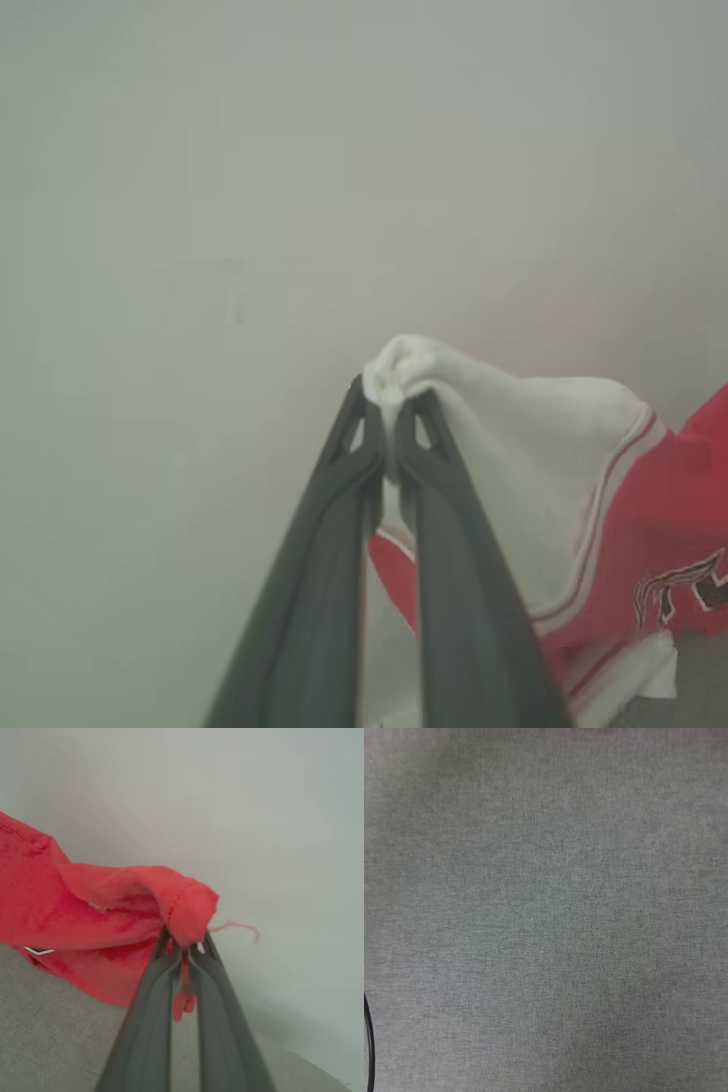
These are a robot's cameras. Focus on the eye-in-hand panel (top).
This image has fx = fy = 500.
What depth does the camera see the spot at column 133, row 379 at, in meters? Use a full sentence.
The estimated depth of the spot at column 133, row 379 from the camera is 0.332 meters.
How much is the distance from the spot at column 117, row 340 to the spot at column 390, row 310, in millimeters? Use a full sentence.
The 3D distance between the spot at column 117, row 340 and the spot at column 390, row 310 comes to 177 millimeters.
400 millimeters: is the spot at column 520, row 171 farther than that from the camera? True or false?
false
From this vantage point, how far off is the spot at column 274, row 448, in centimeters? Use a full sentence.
In this image, the depth of the spot at column 274, row 448 is roughly 36.2 centimeters.
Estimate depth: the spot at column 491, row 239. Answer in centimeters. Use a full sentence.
The spot at column 491, row 239 has a depth from the camera of 33.7 centimeters.
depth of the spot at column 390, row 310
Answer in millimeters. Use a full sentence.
The spot at column 390, row 310 appears at a camera distance of 339 millimeters.
